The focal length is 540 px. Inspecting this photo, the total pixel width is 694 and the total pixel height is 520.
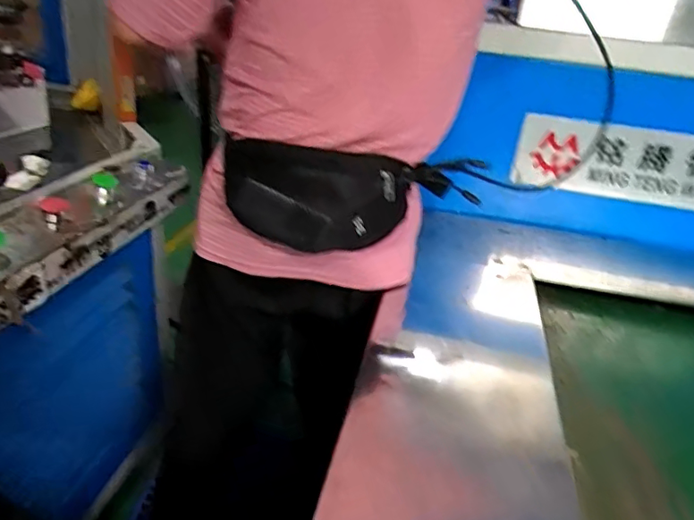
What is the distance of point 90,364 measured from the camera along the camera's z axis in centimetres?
104.6

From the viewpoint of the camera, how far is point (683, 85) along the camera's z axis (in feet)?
2.996

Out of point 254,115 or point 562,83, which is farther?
point 562,83

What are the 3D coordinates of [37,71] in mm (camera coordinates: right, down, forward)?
(-484, -295, 841)

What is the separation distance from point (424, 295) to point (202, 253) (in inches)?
19.15

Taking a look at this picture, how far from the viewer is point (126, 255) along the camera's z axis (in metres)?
0.968

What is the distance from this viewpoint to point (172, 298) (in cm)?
110.4

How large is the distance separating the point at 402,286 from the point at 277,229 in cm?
21.8

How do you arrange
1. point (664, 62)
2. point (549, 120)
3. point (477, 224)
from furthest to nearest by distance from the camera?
1. point (477, 224)
2. point (549, 120)
3. point (664, 62)

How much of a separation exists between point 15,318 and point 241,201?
308 mm

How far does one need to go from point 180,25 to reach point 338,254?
0.344 meters

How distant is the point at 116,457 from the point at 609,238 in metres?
1.097

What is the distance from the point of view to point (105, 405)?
107.3cm

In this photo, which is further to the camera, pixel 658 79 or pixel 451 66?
pixel 658 79

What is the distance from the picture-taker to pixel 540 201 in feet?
3.488

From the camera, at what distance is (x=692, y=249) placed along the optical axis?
3.444ft

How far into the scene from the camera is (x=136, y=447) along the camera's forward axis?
3.625 ft

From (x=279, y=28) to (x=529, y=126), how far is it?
0.568 m

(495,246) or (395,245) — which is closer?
(395,245)

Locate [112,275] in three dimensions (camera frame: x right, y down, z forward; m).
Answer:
(-0.436, 0.029, 1.001)

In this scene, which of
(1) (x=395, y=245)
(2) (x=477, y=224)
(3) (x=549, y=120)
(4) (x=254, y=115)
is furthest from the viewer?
(2) (x=477, y=224)

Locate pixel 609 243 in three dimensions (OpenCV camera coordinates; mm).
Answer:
(536, -34, 1099)

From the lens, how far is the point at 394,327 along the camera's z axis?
0.891 metres
